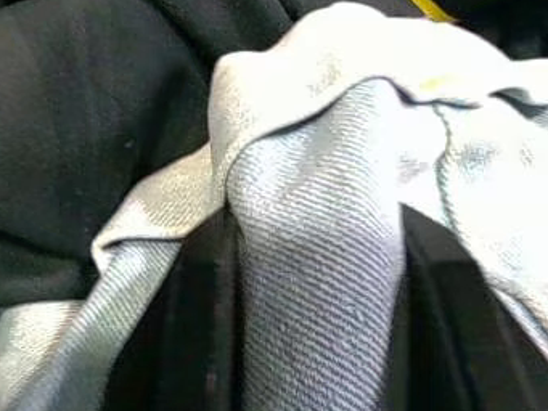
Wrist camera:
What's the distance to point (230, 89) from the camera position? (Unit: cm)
11.3 cm
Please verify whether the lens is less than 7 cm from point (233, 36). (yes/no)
no
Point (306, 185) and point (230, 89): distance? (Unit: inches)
1.2 in
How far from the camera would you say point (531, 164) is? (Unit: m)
0.130 m
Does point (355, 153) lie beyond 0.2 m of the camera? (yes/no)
no
